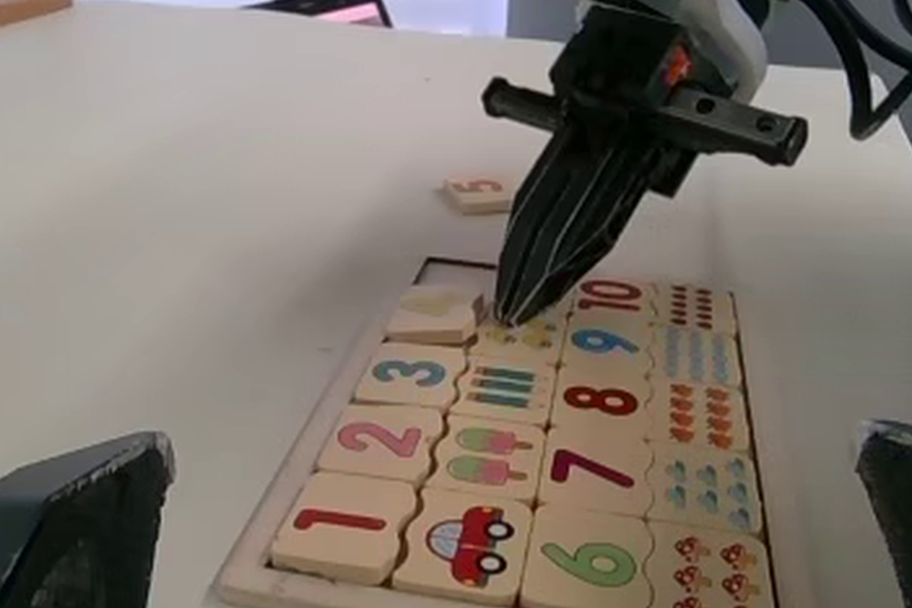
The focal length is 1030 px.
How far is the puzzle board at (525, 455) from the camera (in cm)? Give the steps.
Real size ≈ 13.1 cm
Edge pixels: (307, 419), (794, 501)
Size in the image = sqrt((794 - 307)^2 + (501 - 419)^2) = 494 px
Distance = focal length * real size / size in the image = 1030 * 13.1 / 494 = 27.3 cm
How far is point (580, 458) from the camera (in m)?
0.27
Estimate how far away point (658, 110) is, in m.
0.31
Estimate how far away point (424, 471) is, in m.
0.26
